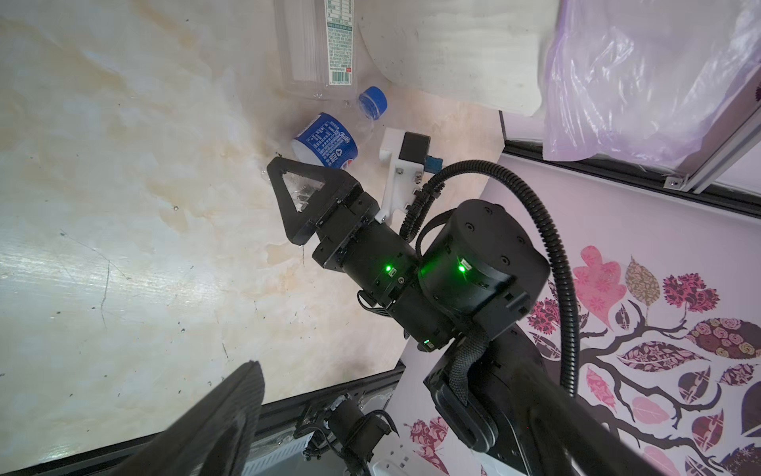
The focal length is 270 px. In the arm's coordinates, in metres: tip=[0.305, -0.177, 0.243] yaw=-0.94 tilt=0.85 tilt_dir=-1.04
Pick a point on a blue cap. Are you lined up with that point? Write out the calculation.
Blue cap: at (373, 103)
Spot straight below the gripper: (176, 190)
Offset right in the image ≈ 0.196 m
Offset up in the image ≈ 0.049 m
Image right, in the arm's axes = (cos(yaw), sin(yaw)) = (cos(-0.94), sin(-0.94)) = (0.590, -0.808)
Image up, in the arm's axes = (-sin(yaw), cos(yaw)) = (0.808, 0.590)
Move = offset right * image right + offset up * image up = 0.196 * (0.590, -0.808) + 0.049 * (0.808, 0.590) = (0.155, -0.129) m
Goal = tip + move = (0.305, -0.177) + (0.155, -0.129) = (0.460, -0.306) m
Distance to move = sqrt(0.155^2 + (-0.129)^2) = 0.202 m
Lined up (within 0.02 m)? 0.202 >= 0.02, so no
